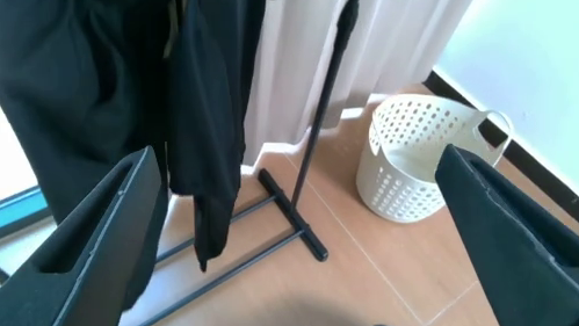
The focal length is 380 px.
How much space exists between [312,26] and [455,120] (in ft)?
2.145

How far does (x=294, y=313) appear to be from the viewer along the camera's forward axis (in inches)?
45.17

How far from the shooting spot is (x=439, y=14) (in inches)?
56.20

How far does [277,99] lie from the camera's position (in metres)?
1.269

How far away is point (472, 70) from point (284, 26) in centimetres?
103.3

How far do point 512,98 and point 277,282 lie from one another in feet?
3.964

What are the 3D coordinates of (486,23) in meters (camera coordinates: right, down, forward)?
(0.775, -0.548, 1.519)

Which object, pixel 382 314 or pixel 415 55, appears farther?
pixel 415 55

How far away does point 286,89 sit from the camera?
4.051ft

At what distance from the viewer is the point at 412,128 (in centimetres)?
143.7

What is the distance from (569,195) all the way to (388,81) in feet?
2.725

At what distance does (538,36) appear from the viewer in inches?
54.63

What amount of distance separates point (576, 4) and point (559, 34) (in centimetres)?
10.2

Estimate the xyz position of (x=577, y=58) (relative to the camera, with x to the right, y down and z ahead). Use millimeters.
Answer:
(973, -353, 1312)

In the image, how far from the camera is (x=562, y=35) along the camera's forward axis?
132.7cm

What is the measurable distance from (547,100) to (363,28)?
2.723ft

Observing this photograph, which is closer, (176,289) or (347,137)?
(176,289)

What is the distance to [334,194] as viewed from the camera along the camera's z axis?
1.437 metres

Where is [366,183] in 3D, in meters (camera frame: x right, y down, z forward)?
(0.264, 0.073, 1.318)

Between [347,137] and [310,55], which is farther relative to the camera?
[347,137]

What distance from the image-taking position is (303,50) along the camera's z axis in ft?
3.601
